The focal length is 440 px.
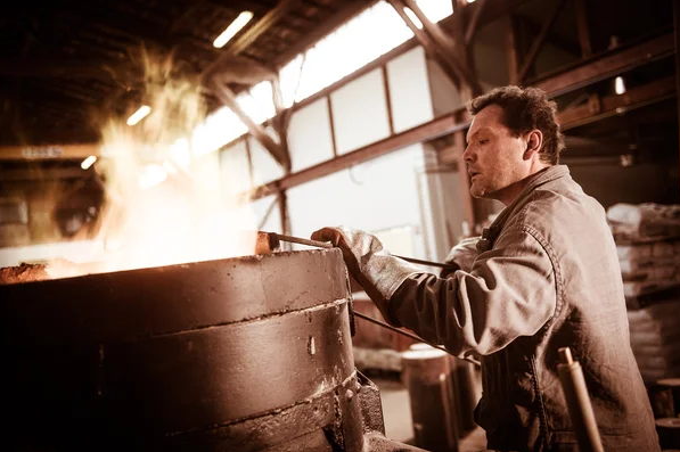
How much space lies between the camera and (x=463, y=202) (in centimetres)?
857

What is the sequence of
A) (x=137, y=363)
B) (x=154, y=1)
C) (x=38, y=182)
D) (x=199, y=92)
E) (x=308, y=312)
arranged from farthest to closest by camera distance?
1. (x=38, y=182)
2. (x=199, y=92)
3. (x=154, y=1)
4. (x=308, y=312)
5. (x=137, y=363)

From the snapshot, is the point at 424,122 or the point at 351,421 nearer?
the point at 351,421

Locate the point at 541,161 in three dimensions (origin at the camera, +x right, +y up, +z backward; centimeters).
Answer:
(105, 34, -231)

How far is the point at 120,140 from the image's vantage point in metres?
13.5

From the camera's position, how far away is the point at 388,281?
2.00 m

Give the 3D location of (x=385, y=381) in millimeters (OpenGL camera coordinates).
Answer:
(873, -2984, -8499)

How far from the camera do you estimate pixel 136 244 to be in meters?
2.70

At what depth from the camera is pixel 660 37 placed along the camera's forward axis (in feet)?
16.8

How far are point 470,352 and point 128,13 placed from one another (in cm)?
1186

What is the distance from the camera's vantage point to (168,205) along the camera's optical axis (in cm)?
1545

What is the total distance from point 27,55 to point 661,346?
14.7 meters

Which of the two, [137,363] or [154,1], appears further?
[154,1]

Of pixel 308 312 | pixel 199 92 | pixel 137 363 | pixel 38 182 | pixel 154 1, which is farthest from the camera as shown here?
pixel 38 182

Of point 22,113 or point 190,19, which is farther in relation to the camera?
point 22,113

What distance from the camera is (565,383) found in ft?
4.33

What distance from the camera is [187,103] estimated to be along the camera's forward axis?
1351 cm

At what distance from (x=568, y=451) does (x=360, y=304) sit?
7.21 meters

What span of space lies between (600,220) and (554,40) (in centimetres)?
819

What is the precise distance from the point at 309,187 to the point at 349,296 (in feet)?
31.5

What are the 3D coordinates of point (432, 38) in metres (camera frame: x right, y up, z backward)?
(1.53, 3.12, -7.37)

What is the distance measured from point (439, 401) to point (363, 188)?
5795mm

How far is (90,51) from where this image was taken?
12.0 m
